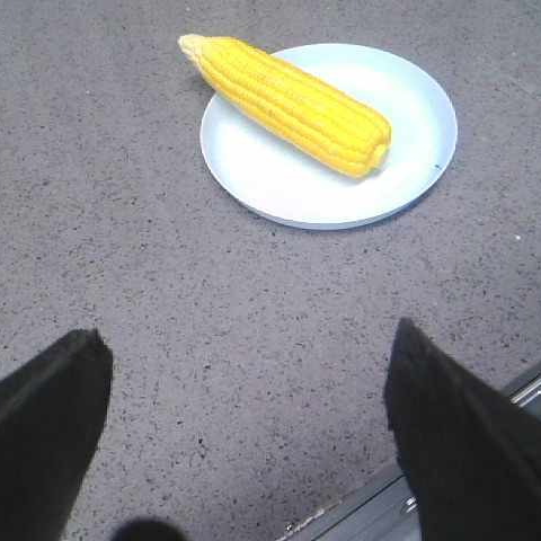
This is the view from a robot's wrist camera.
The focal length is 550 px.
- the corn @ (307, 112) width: 1.8 inches
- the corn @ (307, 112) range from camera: 14.6 inches
